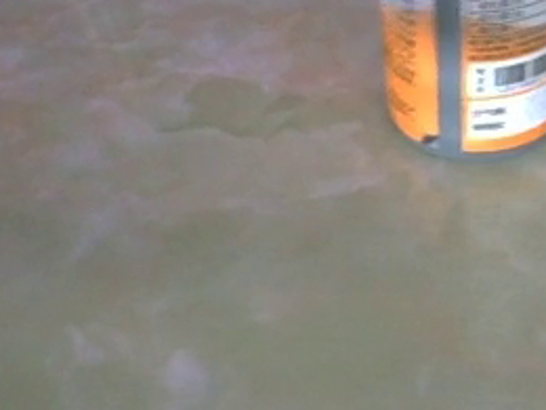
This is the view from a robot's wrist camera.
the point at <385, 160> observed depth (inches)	9.4
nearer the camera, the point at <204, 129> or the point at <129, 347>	point at <129, 347>
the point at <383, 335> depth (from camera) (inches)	7.8
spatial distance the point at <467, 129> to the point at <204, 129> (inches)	3.3
